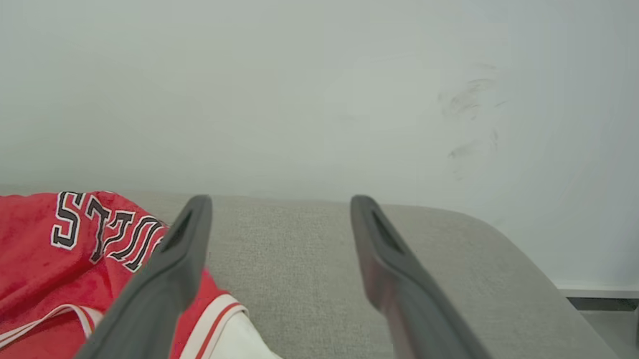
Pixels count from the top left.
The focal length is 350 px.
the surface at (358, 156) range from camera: 25.0 inches
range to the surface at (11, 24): 19.0 inches
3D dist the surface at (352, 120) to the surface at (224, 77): 8.9 inches
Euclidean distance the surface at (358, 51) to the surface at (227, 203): 12.4 inches
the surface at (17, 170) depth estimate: 23.0 inches
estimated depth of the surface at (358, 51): 22.0 inches
